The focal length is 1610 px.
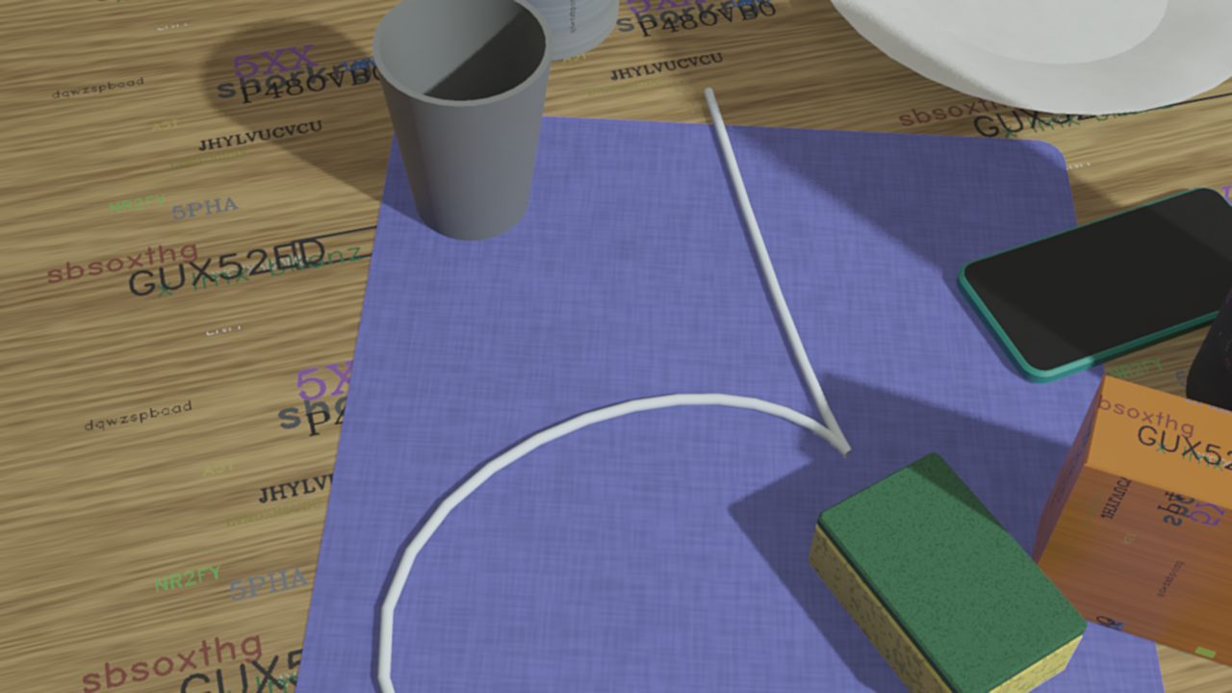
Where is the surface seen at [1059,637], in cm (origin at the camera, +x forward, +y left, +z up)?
(57.0, -15.7, -10.3)

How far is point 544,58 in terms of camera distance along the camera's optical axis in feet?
2.169

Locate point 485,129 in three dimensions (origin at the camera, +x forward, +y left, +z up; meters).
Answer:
(0.657, 0.053, 0.089)

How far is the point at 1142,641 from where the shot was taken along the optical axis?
1.996 ft

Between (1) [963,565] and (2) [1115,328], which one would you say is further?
(2) [1115,328]

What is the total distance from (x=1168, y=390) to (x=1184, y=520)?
5.82 inches

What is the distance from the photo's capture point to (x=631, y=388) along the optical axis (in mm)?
675

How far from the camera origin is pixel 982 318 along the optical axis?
69.9cm

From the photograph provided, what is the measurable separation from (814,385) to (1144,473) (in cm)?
16.4

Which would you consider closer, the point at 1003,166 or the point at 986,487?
the point at 986,487

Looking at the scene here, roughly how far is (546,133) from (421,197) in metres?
0.085

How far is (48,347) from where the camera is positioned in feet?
2.229

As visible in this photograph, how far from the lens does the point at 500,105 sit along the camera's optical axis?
648mm

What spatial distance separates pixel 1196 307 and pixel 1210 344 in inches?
1.86

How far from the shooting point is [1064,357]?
681 mm

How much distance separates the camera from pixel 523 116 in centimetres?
66.5

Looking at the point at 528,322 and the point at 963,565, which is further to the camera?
the point at 528,322
